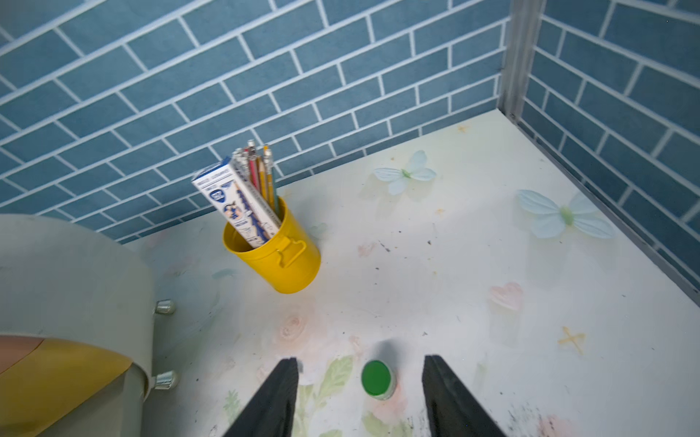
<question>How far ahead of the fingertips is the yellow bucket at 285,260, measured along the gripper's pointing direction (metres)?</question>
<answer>approx. 0.218 metres</answer>
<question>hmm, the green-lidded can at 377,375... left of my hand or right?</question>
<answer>right</answer>
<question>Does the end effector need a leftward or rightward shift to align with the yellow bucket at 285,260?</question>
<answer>left</answer>
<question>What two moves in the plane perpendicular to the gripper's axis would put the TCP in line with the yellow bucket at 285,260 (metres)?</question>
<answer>left: 0.095 metres and down: 0.100 metres</answer>
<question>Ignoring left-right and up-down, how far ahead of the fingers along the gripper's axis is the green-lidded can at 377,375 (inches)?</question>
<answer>approx. 4.1 inches</answer>
